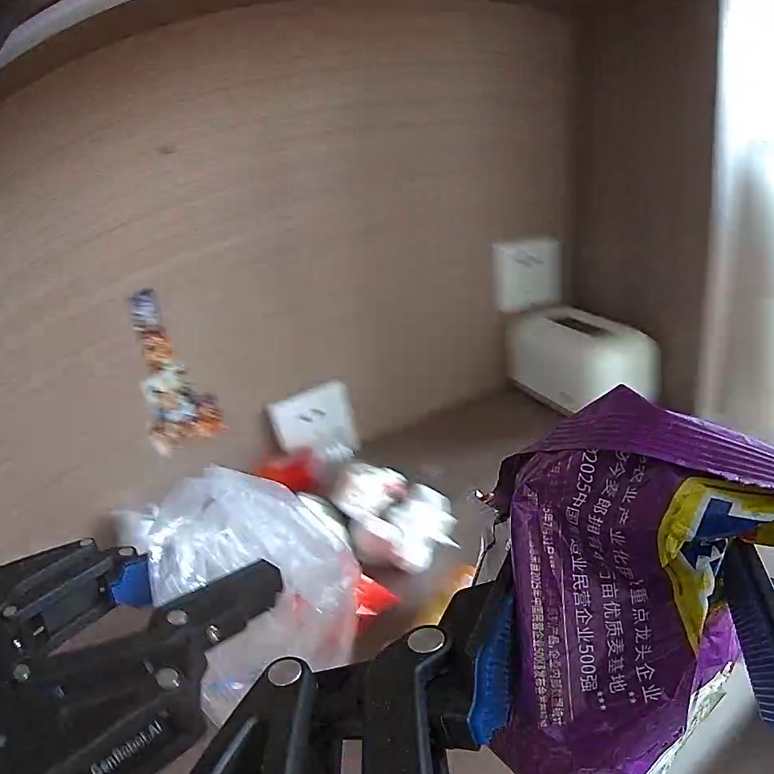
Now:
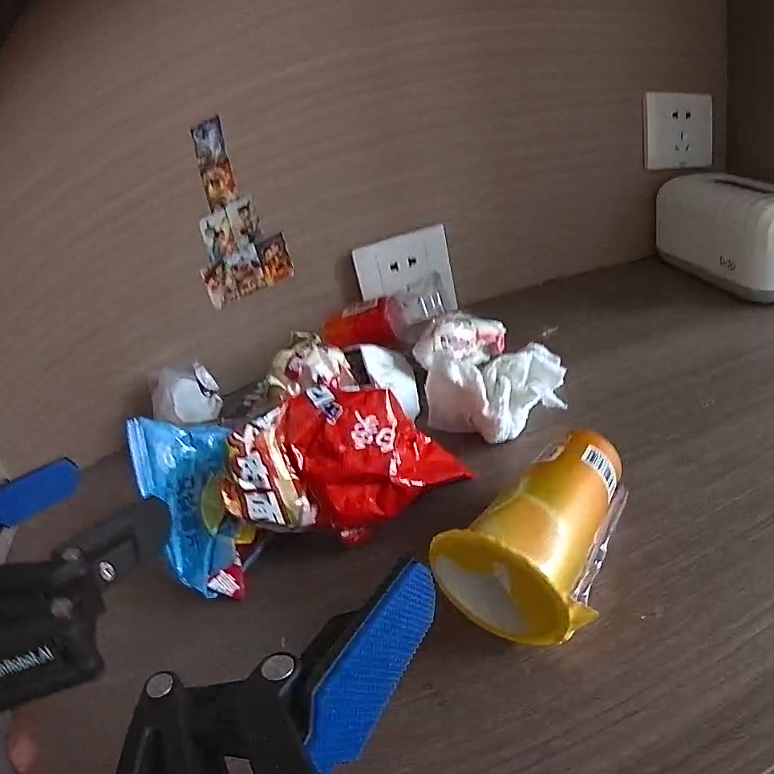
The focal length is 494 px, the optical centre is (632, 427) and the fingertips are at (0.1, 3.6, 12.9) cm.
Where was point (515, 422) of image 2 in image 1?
[422, 559]
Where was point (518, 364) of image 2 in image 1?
[418, 517]
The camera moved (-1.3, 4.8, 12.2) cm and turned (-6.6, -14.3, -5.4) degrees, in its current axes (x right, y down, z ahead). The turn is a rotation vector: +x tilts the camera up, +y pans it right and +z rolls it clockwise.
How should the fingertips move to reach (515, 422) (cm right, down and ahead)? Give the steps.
Match in image 1: (422, 559)
Lens distortion: too large to triangulate
Estimated depth ≈ 27.0 cm
Right of the camera = (x - centre x) · depth / focal length = (515 - 632) · 27.0 / 494 = -6.4 cm
Down from the camera = (y - centre y) · depth / focal length = (422 - 427) · 27.0 / 494 = -0.3 cm
Offset = (right, down, depth) - fingertips = (-6.4, -0.3, 27.0) - (0.1, 3.6, 12.9) = (-6.5, -3.9, 14.1) cm
Between the fingers? no
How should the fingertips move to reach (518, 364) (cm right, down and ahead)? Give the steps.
Match in image 1: (418, 517)
Lens distortion: too large to triangulate
Estimated depth ≈ 26.5 cm
Right of the camera ≈ -6.3 cm
Down from the camera ≈ -3.5 cm
Offset = (right, down, depth) - fingertips = (-6.3, -3.5, 26.5) - (0.1, 3.6, 12.9) = (-6.4, -7.1, 13.6) cm
Between the fingers? no
